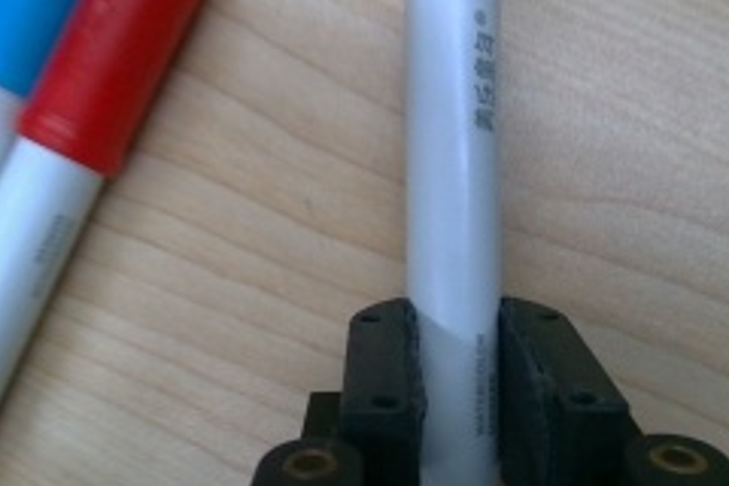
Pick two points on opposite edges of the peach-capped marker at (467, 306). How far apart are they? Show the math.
Physical span ≈ 1.1 cm
Edge pixels: (415, 306), (497, 307)
Apparent span = sqrt((497 - 415)^2 + (307 - 306)^2) = 82 px
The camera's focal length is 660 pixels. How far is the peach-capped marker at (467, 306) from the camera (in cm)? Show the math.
Distance = focal length * physical span / apparent span = 660 * 1.1 / 82 = 8.9 cm
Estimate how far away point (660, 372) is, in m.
0.115
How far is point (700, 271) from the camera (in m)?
0.115
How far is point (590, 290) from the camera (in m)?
0.116
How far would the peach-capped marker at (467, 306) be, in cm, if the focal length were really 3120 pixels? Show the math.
Distance = focal length * physical span / apparent span = 3120 * 1.1 / 82 = 41.9 cm
